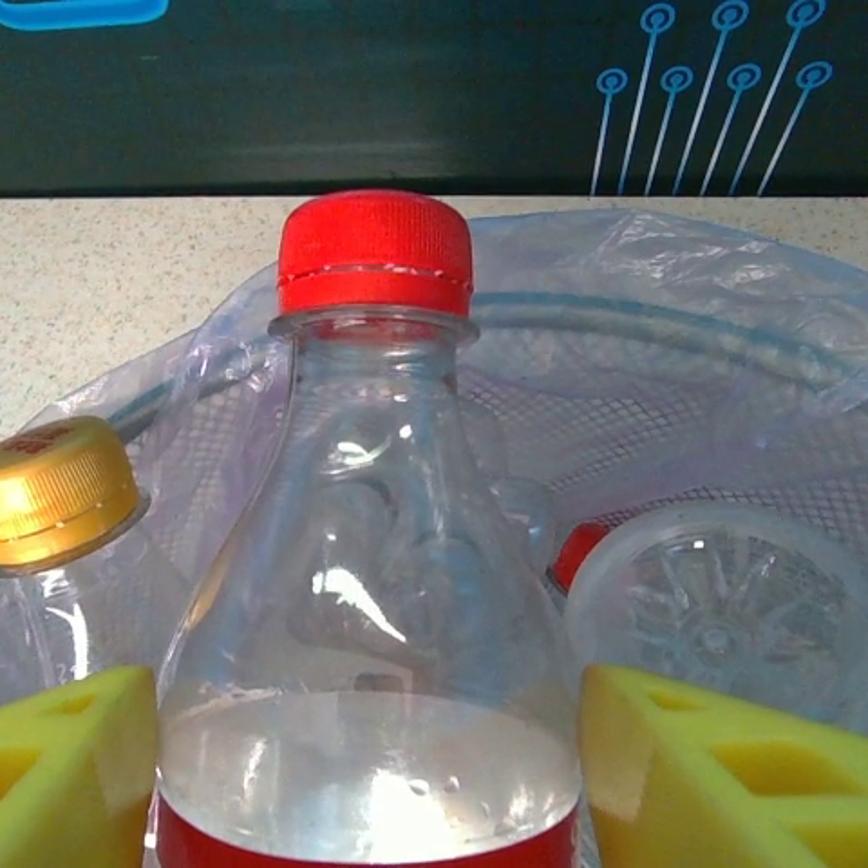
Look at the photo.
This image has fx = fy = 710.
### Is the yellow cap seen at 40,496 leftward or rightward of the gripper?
Left, that's it.

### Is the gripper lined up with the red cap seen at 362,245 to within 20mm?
no

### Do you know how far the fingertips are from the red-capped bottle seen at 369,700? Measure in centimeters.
Around 0.5cm, I'd say.

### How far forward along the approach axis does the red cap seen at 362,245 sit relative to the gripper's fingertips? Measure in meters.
Approximately 0.032m.

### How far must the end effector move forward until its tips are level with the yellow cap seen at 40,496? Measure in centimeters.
3.7cm or so.

